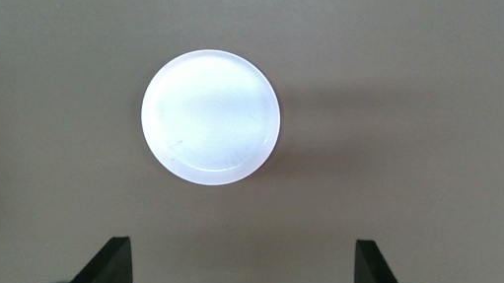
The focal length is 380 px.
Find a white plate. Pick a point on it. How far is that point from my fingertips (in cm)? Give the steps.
Where the fingertips would meet: at (246, 249), depth: about 16.4 cm
White plate: at (211, 110), depth: about 52.3 cm
Forward = object depth - fingertip depth = 52.3 - 16.4 = 35.9 cm
Right of the fingertips: about -7.1 cm
Down from the fingertips: about -5.9 cm
Total distance = sqrt(forward^2 + right^2 + down^2) = sqrt(35.9^2 + (-7.1)^2 + (-5.9)^2) = 37.1 cm
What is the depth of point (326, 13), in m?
0.50
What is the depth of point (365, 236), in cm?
55.9
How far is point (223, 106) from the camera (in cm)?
52.2
